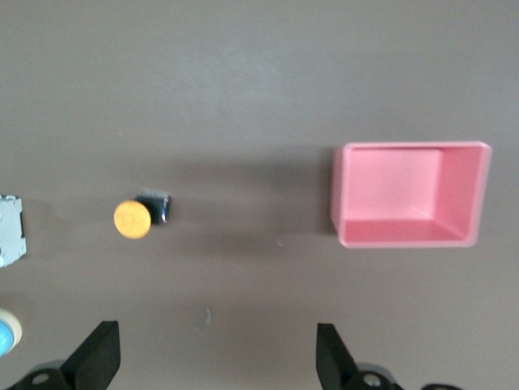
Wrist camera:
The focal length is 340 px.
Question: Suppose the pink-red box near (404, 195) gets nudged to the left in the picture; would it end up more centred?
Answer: Yes.

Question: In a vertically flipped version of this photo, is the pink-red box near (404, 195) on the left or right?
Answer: Right.

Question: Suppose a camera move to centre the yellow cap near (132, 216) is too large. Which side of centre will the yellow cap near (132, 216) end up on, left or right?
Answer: Right.

